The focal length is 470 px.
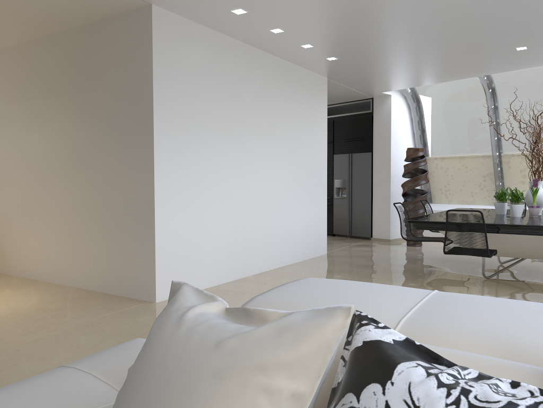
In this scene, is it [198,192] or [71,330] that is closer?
[71,330]

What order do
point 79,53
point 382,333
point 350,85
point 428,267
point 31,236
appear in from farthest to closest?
1. point 350,85
2. point 428,267
3. point 31,236
4. point 79,53
5. point 382,333

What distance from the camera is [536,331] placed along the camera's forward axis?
1040 millimetres

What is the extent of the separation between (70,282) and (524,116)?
25.9 feet

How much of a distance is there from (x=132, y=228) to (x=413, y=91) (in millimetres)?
6948

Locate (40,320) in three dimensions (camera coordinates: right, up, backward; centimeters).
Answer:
(-200, -100, -407)

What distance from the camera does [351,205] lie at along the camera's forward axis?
10.0 m

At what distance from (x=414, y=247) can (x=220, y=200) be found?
178 inches

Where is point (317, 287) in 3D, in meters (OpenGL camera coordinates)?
(0.14, -0.26, -1.47)

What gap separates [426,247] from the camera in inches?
337

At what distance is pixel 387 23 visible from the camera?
510cm

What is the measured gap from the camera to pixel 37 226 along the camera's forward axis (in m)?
5.72

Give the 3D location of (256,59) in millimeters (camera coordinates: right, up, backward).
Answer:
(-193, 1849, -6016)

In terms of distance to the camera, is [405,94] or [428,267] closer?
[428,267]

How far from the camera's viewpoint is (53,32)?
5.36 meters

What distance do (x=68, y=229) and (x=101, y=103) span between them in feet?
4.94

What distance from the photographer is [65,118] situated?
17.5ft

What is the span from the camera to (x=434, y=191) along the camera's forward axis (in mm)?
10109

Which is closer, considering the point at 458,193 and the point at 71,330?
the point at 71,330

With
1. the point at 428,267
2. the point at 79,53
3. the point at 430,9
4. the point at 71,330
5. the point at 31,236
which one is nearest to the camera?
the point at 71,330

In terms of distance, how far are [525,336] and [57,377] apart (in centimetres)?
151

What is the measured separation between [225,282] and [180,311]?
15.1 feet

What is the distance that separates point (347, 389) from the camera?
2.57 feet
